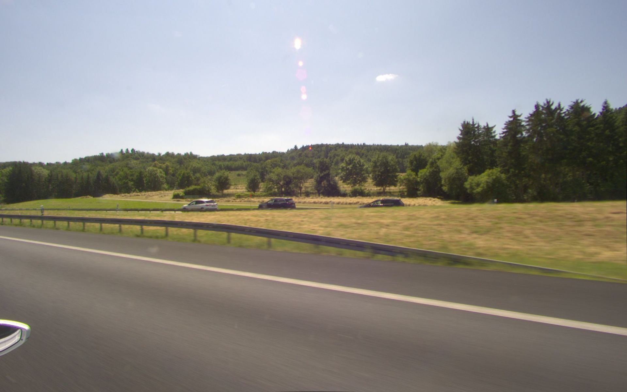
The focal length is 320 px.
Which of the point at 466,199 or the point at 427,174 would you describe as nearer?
the point at 466,199

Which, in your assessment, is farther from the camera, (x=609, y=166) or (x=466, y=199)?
(x=466, y=199)

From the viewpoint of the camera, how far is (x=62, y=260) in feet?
27.9

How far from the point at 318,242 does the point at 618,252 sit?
8720mm

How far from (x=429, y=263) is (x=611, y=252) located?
574 centimetres

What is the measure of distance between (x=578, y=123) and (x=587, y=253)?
59229mm

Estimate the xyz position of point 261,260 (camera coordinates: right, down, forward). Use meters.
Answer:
(-1.39, 1.49, 8.56)

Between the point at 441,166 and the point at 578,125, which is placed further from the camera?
the point at 441,166

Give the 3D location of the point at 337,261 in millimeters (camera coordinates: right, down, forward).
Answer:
(619, 1507, 8416)

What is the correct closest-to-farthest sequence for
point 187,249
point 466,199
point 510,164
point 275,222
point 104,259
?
1. point 104,259
2. point 187,249
3. point 275,222
4. point 510,164
5. point 466,199

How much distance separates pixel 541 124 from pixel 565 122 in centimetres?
377

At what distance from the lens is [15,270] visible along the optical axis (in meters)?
7.17

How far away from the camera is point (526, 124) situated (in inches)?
2050

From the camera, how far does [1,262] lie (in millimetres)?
8333

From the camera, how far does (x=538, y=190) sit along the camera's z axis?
52345 mm

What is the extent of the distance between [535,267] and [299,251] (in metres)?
6.39

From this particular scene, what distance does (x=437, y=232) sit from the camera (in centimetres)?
1255

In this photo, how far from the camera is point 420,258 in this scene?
848cm

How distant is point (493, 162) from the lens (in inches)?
2677

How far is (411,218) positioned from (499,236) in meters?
3.80

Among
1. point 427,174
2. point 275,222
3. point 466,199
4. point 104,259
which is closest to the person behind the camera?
point 104,259

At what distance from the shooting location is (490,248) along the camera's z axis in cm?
1071

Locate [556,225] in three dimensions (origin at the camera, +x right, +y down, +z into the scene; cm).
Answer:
(868, 82, 1145)
